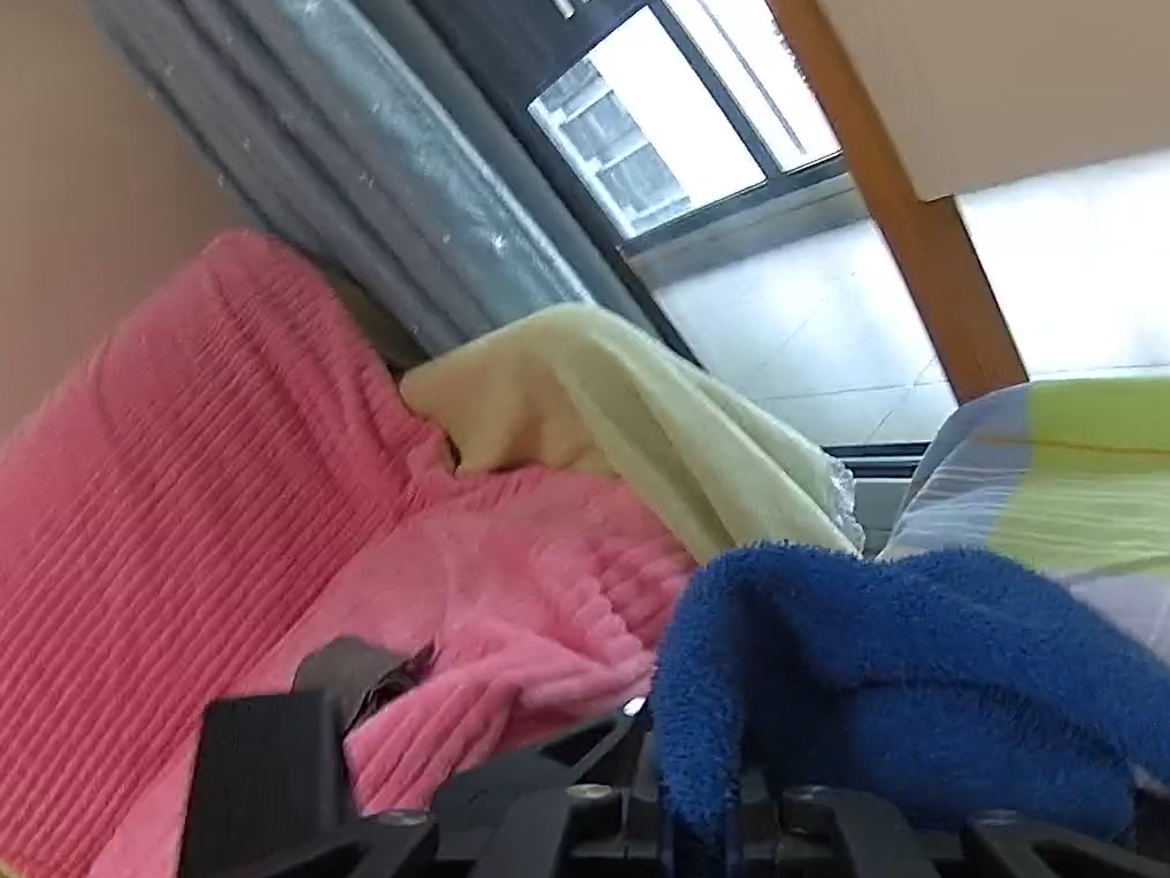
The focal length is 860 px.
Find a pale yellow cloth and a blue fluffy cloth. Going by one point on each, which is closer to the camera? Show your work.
Pale yellow cloth: at (570, 385), depth ≈ 67.5 cm
Blue fluffy cloth: at (954, 686), depth ≈ 12.8 cm
Comparison: 12.8 < 67.5
Answer: blue fluffy cloth
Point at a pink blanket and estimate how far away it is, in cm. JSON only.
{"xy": [225, 494], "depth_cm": 94.9}
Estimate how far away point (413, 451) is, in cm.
103.3
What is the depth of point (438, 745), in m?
0.574
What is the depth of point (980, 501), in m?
0.421
